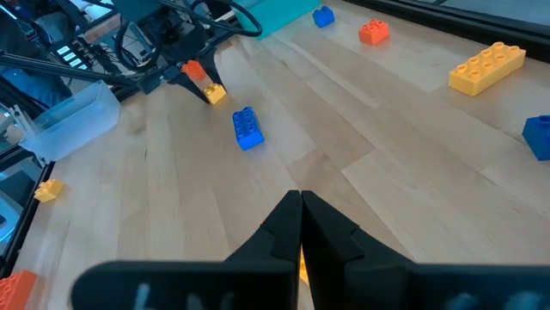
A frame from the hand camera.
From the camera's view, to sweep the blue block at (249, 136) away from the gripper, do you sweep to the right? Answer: no
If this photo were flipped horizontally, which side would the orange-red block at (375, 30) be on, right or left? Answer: left
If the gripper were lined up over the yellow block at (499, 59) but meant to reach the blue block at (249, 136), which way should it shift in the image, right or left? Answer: left
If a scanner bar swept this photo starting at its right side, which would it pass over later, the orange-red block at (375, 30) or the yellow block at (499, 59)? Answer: the orange-red block
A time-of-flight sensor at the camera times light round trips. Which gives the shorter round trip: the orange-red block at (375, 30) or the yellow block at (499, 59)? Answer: the yellow block
